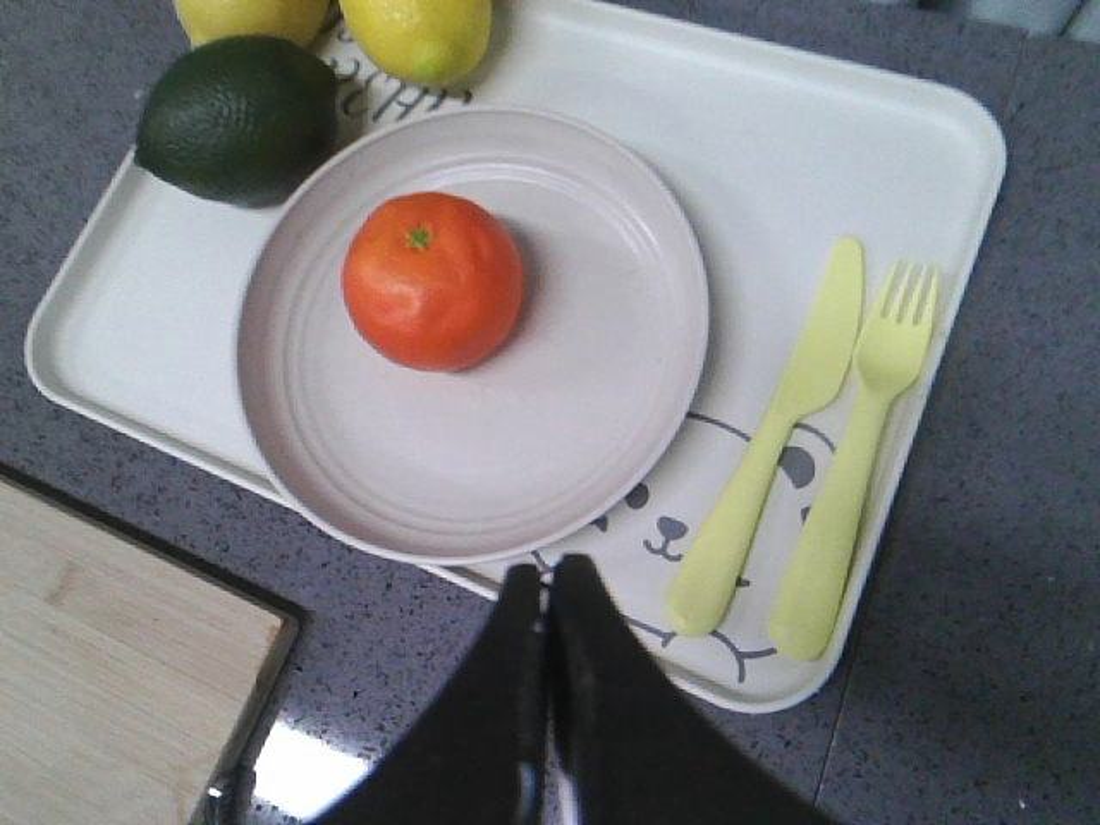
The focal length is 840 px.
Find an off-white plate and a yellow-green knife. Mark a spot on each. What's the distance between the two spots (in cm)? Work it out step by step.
Off-white plate: pixel (568, 415), depth ≈ 34.9 cm
Yellow-green knife: pixel (774, 439), depth ≈ 32.8 cm
Gap in the image plane ≈ 8.0 cm
Depth gap = 34.9 - 32.8 = 2.1 cm
Total distance = √(gap in the image plane² + depth gap²) = √(8.0² + 2.1²) = 8.3 cm
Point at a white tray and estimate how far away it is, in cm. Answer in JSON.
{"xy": [757, 121], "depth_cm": 37.5}
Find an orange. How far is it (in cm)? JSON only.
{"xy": [432, 281], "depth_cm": 31.2}
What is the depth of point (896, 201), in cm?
35.3
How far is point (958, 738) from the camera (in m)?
0.294
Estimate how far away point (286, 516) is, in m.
0.358
